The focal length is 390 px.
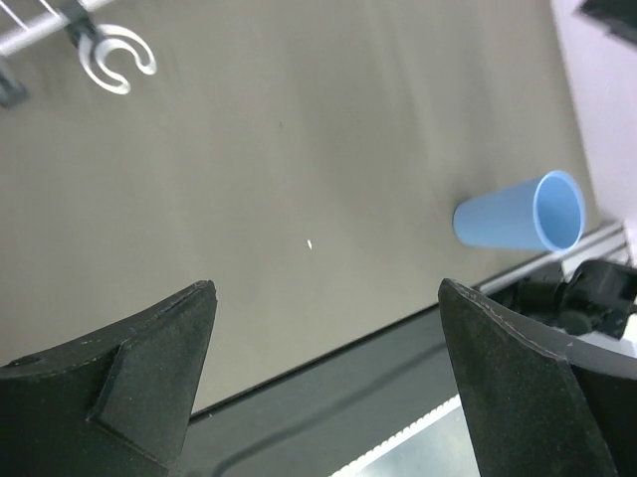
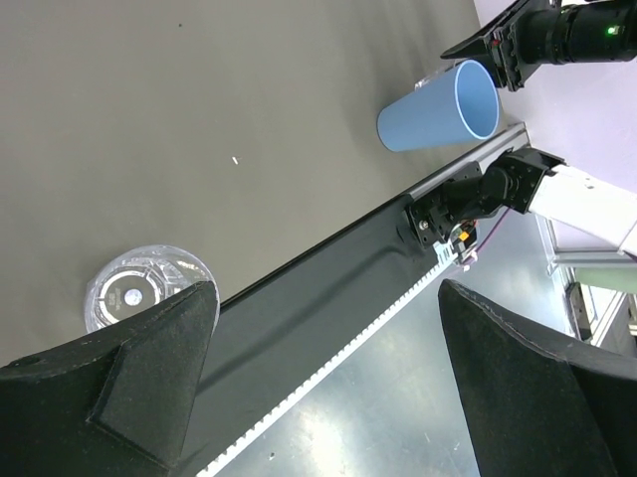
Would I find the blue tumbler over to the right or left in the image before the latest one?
right
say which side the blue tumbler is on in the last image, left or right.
right
